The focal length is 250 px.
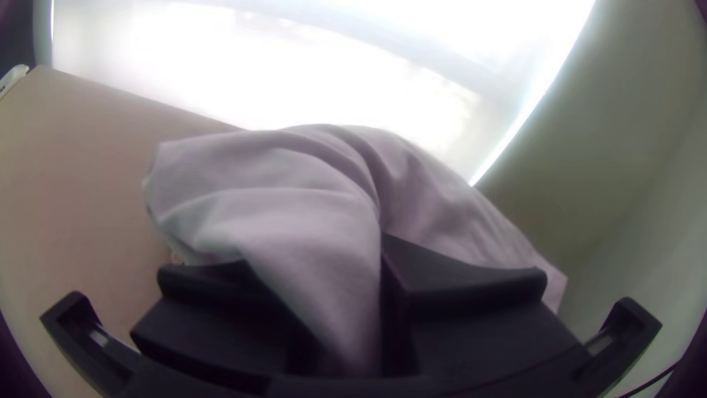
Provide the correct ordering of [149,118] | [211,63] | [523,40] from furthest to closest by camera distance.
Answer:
[211,63], [523,40], [149,118]

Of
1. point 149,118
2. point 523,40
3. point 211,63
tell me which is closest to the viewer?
point 149,118

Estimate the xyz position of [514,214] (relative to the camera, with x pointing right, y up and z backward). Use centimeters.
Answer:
(39.2, -11.2, -52.4)

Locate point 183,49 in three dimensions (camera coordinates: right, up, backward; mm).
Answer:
(-415, 292, -461)

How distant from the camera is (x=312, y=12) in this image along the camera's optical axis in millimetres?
414

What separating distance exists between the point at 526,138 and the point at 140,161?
2.471ft

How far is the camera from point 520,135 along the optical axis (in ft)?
1.707

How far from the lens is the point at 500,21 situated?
0.376 metres

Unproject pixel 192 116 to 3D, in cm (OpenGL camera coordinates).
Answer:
(-26.8, 8.8, -35.1)

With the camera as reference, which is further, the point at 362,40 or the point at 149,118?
the point at 362,40

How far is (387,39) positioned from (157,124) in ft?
1.434

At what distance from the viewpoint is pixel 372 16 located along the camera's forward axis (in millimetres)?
412

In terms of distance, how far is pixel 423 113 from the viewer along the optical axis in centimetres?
53.1

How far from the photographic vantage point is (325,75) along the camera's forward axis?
49.8 cm

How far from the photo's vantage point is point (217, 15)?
416mm

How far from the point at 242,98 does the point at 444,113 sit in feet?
1.522

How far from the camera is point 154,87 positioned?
48.5 cm

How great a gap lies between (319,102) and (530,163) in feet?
1.678

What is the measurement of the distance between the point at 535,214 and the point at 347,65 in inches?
20.90

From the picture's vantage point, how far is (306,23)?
16.95 inches

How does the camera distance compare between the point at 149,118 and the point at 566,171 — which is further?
the point at 566,171

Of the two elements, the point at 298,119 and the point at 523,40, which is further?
the point at 298,119

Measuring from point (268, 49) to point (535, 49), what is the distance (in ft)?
1.874
